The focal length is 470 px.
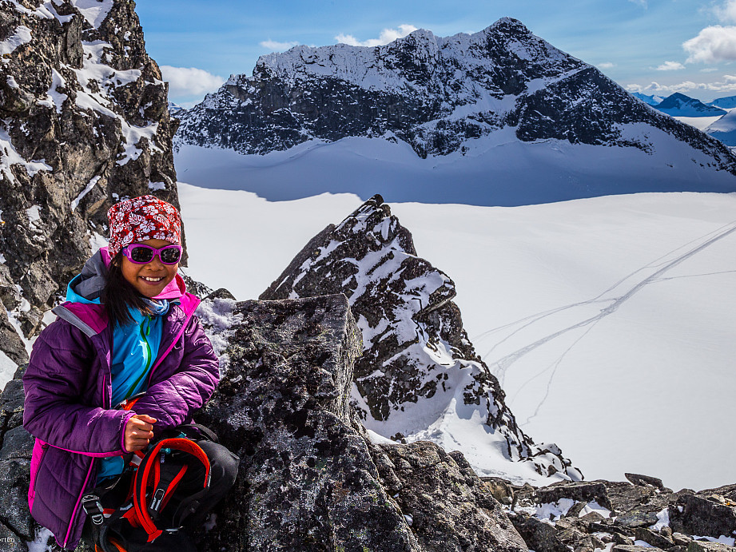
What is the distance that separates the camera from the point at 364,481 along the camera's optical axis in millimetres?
2620

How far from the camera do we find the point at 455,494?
3.00 m

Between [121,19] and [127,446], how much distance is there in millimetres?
20087

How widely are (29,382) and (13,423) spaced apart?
0.91m

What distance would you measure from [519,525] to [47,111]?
13.9 meters

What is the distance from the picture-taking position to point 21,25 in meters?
11.8

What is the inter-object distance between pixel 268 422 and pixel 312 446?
32cm

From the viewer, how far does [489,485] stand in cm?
528

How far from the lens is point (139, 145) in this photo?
1620cm

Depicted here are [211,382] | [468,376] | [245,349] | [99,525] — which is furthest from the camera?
[468,376]

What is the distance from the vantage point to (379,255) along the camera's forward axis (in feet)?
40.1

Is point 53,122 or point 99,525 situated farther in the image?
point 53,122

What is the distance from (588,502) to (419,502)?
367cm

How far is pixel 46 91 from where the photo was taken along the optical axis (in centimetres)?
1230

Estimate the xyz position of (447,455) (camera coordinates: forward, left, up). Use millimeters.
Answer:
(3446, -594, -1333)

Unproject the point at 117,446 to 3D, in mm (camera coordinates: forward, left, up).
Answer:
(2140, 1131, -775)

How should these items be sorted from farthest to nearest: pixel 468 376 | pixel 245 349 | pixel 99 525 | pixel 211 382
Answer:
1. pixel 468 376
2. pixel 245 349
3. pixel 211 382
4. pixel 99 525

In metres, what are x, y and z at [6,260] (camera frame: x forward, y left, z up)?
(10.20, 7.74, 0.32)

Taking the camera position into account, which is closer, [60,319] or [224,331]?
[60,319]

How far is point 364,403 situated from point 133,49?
1619cm

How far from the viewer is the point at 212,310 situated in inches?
140

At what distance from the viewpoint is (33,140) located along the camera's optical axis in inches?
460

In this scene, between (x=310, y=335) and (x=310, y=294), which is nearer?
(x=310, y=335)
